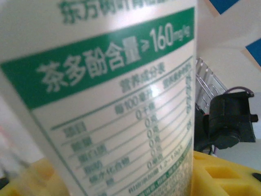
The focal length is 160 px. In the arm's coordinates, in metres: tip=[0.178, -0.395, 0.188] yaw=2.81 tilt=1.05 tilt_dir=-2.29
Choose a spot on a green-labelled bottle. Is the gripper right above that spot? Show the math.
Green-labelled bottle: pixel (114, 102)
Spot straight below the gripper: (133, 157)
Error right in the image: about -0.036 m
Error up in the image: about 0.009 m
Image right, in the arm's axes = (cos(yaw), sin(yaw)) = (cos(2.81), sin(2.81)) = (-0.946, 0.326)
Image up, in the arm's axes = (-sin(yaw), cos(yaw)) = (-0.326, -0.946)
Move = error right * image right + error up * image up = -0.036 * (-0.946, 0.326) + 0.009 * (-0.326, -0.946) = (0.031, -0.020) m
New position = tip + move = (0.178, -0.395) + (0.031, -0.020) = (0.209, -0.415) m
Distance to move = sqrt(0.031^2 + (-0.020)^2) = 0.037 m
Lined up (within 0.02 m)? 0.037 >= 0.02, so no
